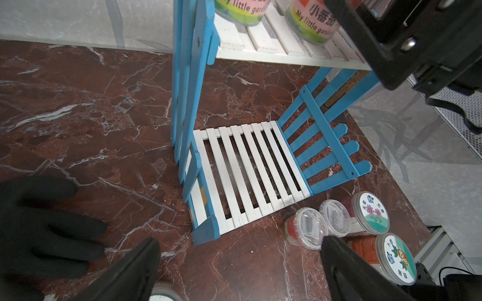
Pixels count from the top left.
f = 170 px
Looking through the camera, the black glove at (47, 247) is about 21.9 cm away.
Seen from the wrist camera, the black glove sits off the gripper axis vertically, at 11.7 cm down.
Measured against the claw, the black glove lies left.
